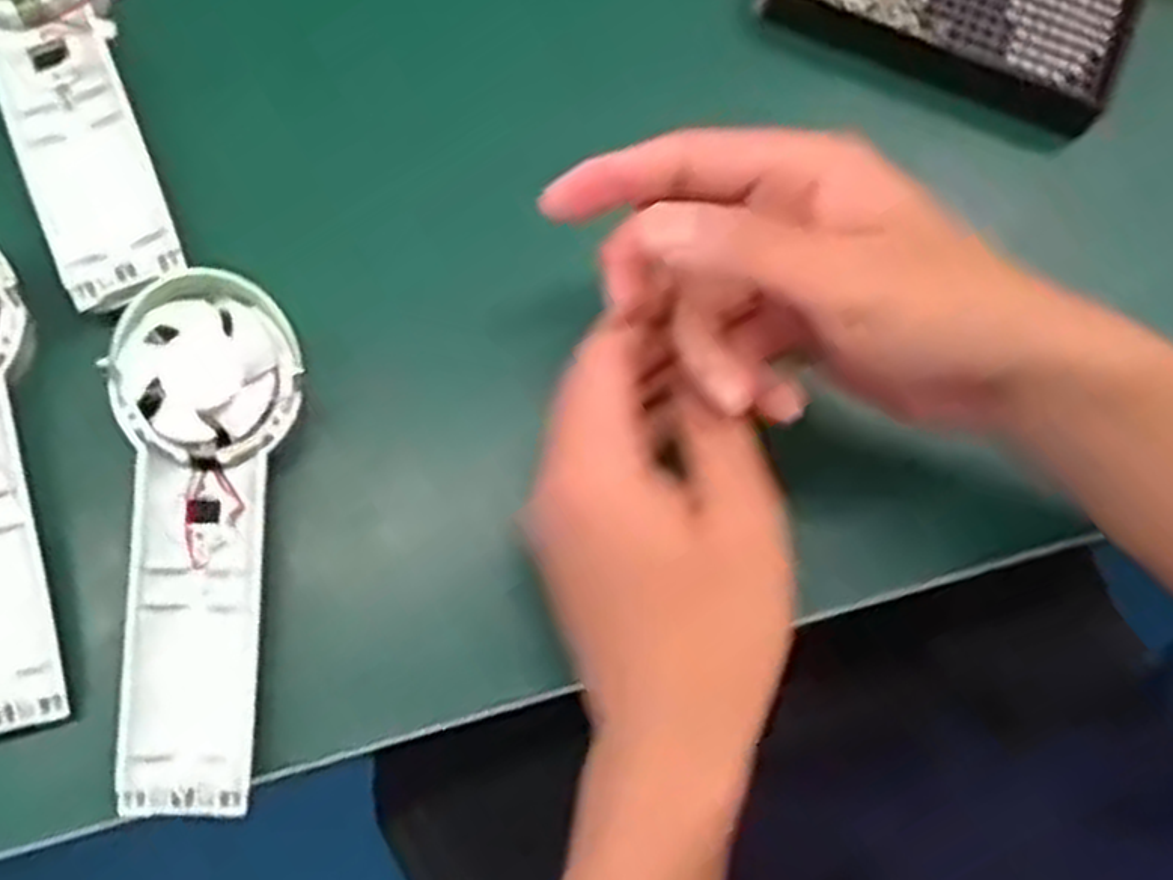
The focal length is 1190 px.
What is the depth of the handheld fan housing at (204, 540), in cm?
39.5
